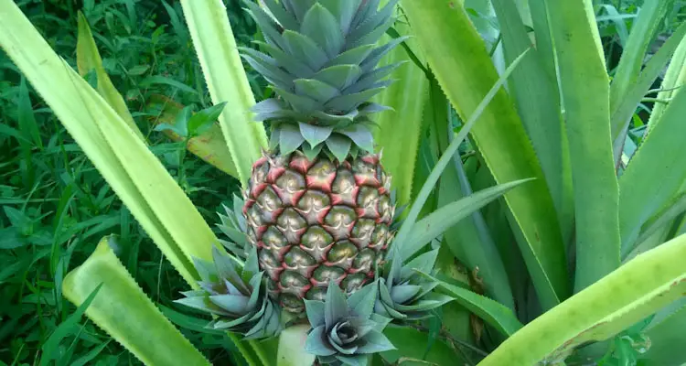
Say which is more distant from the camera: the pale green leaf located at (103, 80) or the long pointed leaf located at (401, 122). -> Seen from the camera, of the pale green leaf located at (103, 80) and the long pointed leaf located at (401, 122) the further one is the pale green leaf.
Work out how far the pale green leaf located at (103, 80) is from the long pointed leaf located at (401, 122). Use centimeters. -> The actual distance between the pale green leaf located at (103, 80) and the long pointed leaf located at (401, 122) is close to 29.5 centimeters.
